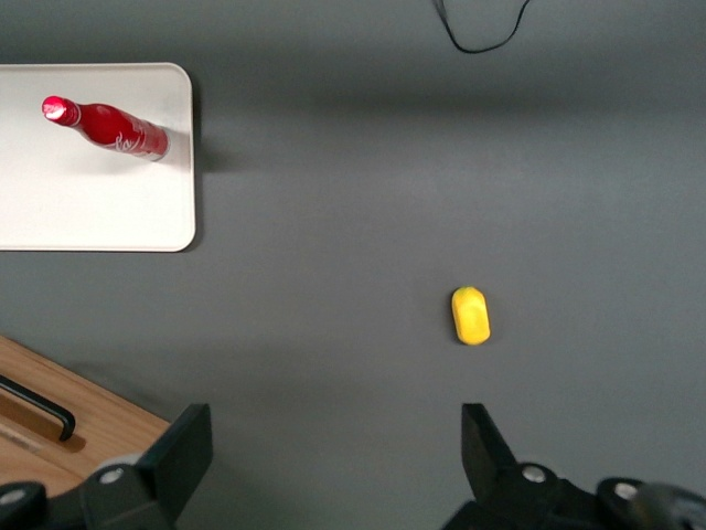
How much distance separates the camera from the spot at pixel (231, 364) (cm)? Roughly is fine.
64 centimeters
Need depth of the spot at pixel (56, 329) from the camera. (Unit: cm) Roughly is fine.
65 centimeters
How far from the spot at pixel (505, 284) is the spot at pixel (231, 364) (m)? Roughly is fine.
0.43 meters
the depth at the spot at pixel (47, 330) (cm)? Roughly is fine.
65 centimeters
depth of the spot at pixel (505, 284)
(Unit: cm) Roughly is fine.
61 centimeters
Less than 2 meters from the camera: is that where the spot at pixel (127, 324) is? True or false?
True
